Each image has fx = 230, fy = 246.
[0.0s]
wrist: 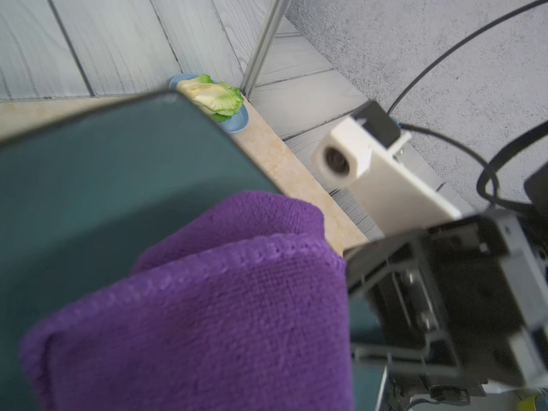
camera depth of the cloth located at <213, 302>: 5.1 cm
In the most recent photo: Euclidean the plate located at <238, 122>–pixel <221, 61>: 18.9 cm
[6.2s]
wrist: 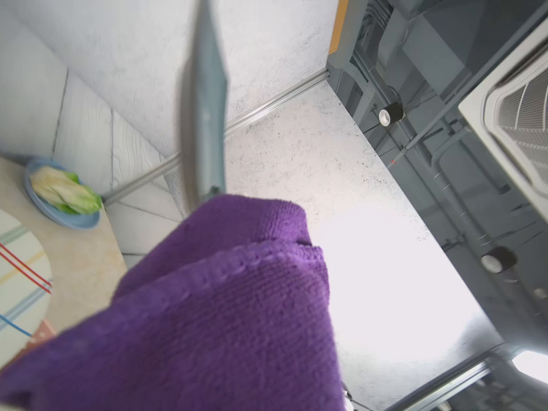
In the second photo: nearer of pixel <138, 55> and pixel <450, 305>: Pixel <138, 55>
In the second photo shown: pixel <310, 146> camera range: 82.6 cm
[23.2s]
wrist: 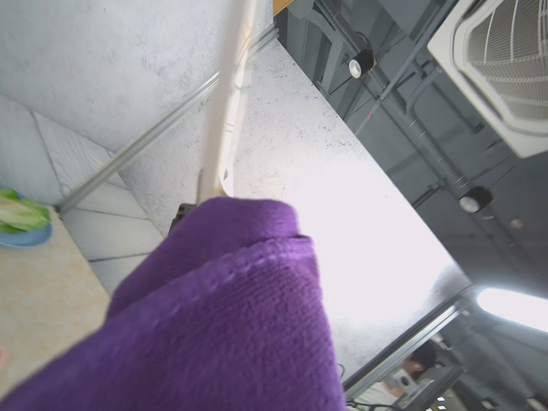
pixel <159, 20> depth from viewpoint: 61.4 cm
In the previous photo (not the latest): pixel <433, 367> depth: 69.4 cm
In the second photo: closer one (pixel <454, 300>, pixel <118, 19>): Pixel <118, 19>
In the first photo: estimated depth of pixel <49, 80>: 38.0 cm
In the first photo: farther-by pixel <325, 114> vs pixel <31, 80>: 30.2 cm
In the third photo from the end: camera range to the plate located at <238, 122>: 58.9 cm
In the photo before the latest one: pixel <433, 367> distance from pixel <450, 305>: 18.2 cm
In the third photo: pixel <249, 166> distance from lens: 80.3 cm
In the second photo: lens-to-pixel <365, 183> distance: 79.4 cm
